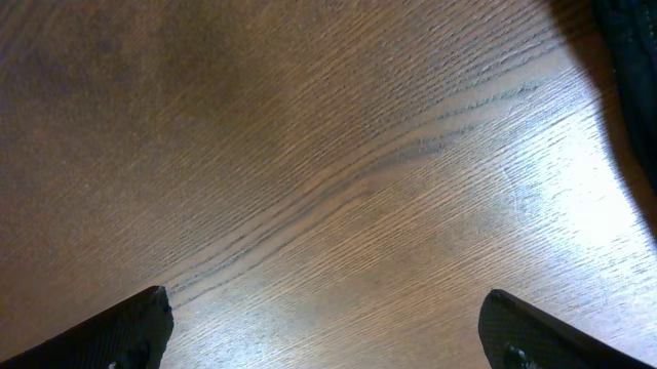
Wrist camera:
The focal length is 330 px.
**How far does the point at (377, 144) lie from the point of view of this shot?**
0.181 metres.

**Looking at this photo, what's the depth of the point at (349, 44)?**
0.164 metres.

**Which is nearer to the camera, would you say: the point at (612, 298) or the point at (335, 30)?**
The point at (335, 30).

**Let me know the depth of the point at (51, 110).**
0.192 metres.

